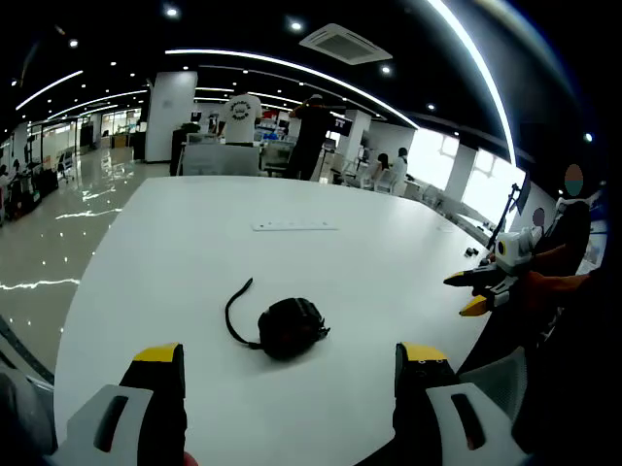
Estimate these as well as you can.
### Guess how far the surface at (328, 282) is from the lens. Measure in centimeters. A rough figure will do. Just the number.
45

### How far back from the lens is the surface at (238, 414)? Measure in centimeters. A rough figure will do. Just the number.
18

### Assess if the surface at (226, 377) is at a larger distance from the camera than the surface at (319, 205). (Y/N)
N.

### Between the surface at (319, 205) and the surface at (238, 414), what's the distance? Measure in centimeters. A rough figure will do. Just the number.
80

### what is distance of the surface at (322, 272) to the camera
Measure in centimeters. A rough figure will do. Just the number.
47

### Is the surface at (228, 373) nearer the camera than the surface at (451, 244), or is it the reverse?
surface at (228, 373)

